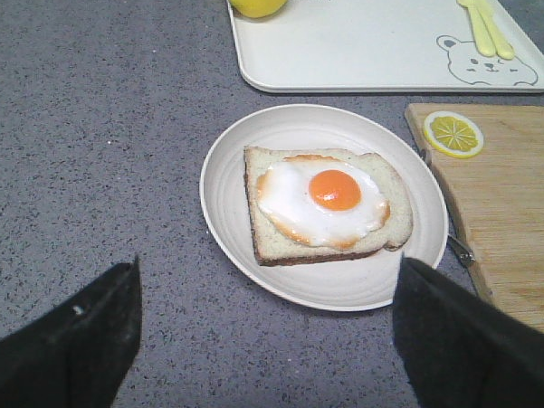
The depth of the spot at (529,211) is 0.39 meters.
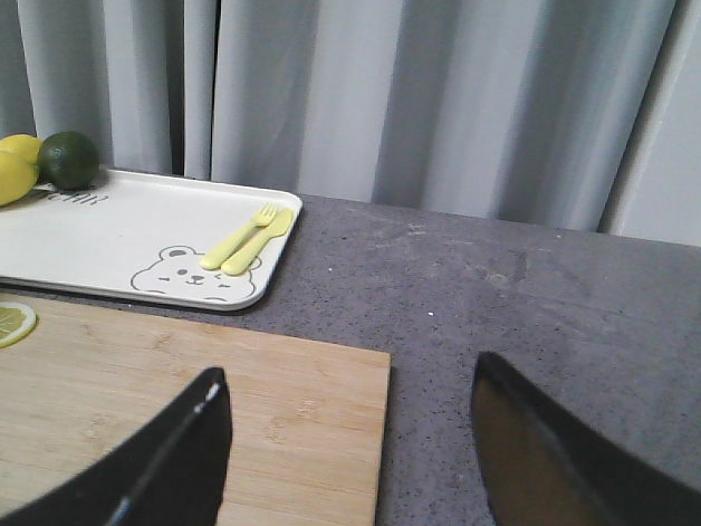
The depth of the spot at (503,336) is 0.50 meters.
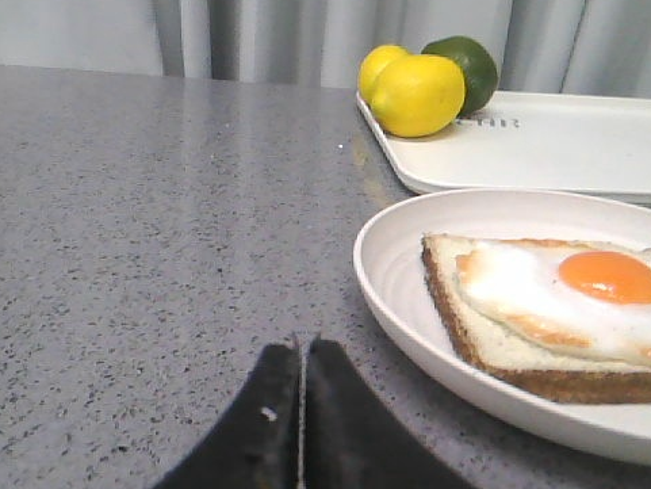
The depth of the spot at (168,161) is 0.45 meters.
